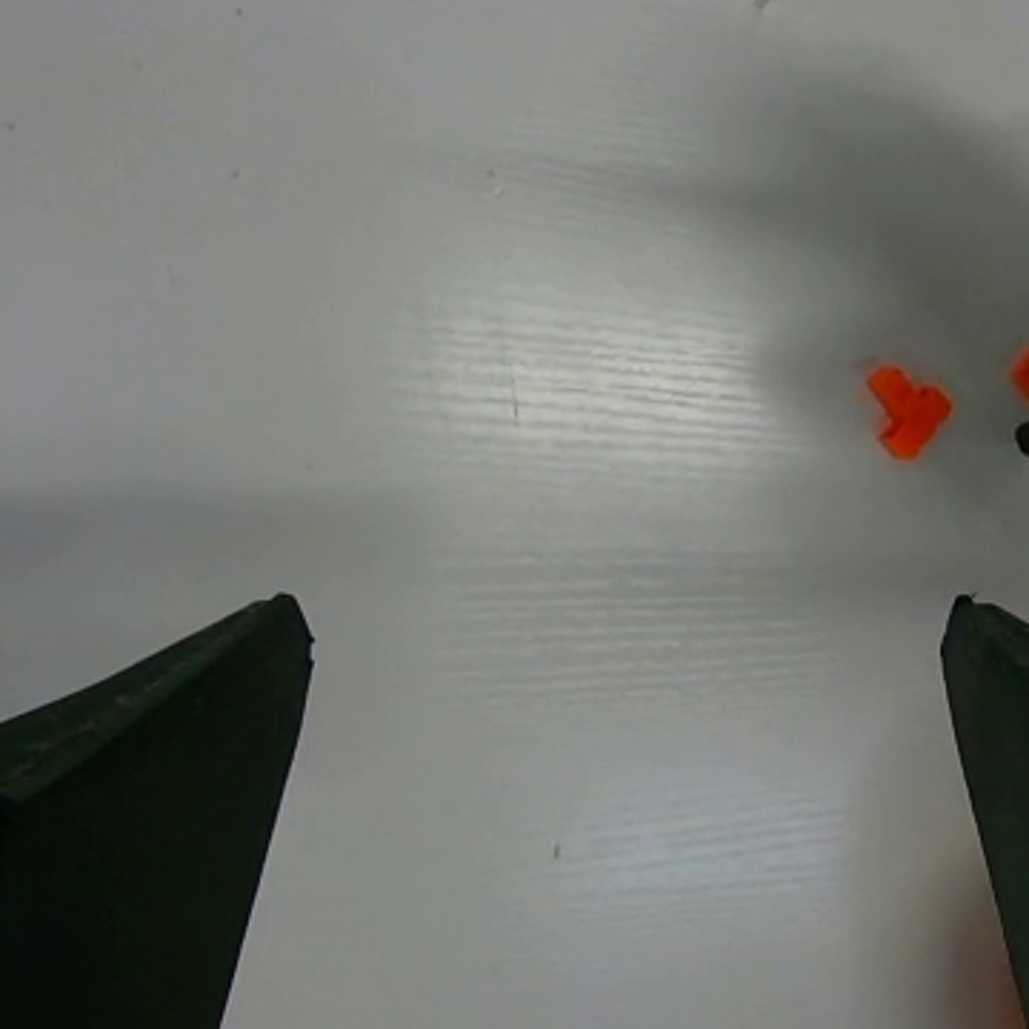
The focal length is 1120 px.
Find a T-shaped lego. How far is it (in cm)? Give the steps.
Pixel: (904, 410)
Endpoints: (884, 446), (916, 382)
Span in pixels = sqrt((916 - 884)^2 + (446 - 382)^2) = 72 px
True span ≈ 2.3 cm
Depth = focal length * true span / span in pixels = 1120 * 2.3 / 72 = 35.8 cm
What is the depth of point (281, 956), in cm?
30.2
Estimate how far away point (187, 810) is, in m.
0.113
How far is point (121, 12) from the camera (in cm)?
26.8
